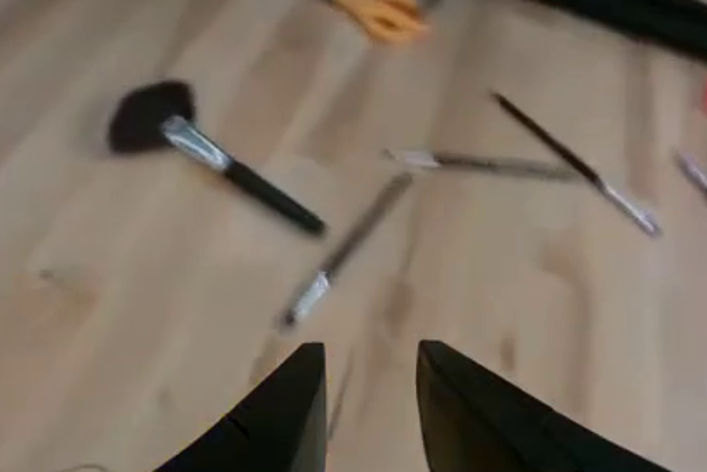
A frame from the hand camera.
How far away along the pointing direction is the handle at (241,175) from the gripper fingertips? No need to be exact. Still 24cm.
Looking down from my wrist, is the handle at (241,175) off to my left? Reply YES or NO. YES.
